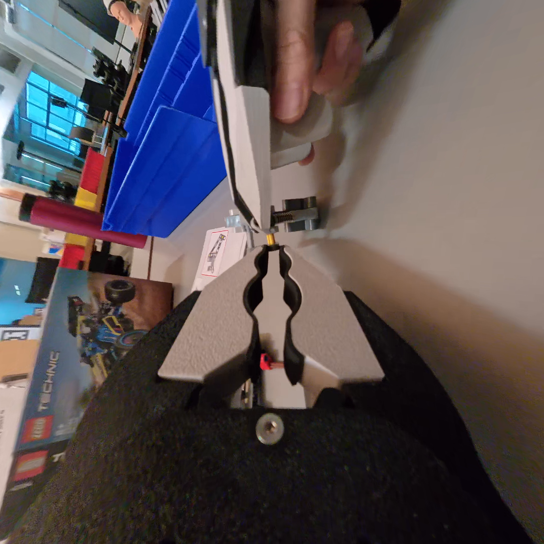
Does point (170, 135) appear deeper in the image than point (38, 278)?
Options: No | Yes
No
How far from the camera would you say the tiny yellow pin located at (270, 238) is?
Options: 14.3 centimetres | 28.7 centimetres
14.3 centimetres
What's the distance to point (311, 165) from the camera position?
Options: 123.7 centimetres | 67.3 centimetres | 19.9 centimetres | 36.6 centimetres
19.9 centimetres
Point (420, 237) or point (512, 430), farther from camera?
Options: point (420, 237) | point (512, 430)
point (420, 237)
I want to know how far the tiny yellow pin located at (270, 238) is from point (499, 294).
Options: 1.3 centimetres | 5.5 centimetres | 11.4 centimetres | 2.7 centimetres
11.4 centimetres
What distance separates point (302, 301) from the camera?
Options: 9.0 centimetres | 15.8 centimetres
9.0 centimetres
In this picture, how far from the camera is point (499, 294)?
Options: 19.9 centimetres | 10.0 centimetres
10.0 centimetres
